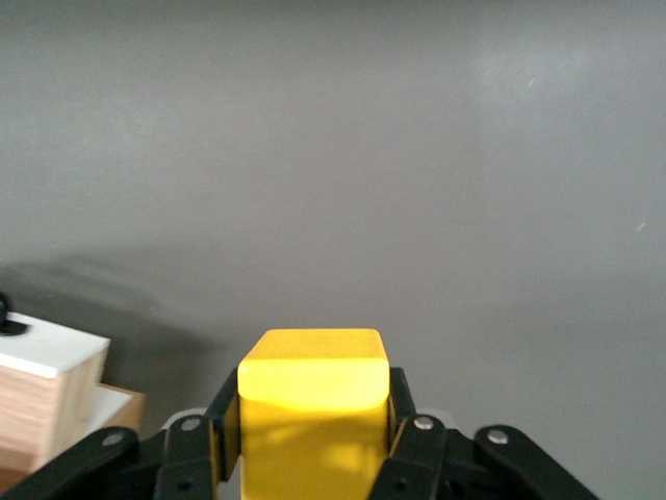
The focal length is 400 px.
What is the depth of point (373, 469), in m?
0.14
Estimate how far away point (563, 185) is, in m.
0.51
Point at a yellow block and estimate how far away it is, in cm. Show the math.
Location: (313, 385)
Edges: (240, 414), (386, 414)
Span in pixels = 386 - 240 = 146 px
Real span ≈ 4.9 cm
Distance = focal length · real span / span in pixels = 400 · 4.9 / 146 = 13.4 cm
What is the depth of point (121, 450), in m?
0.10
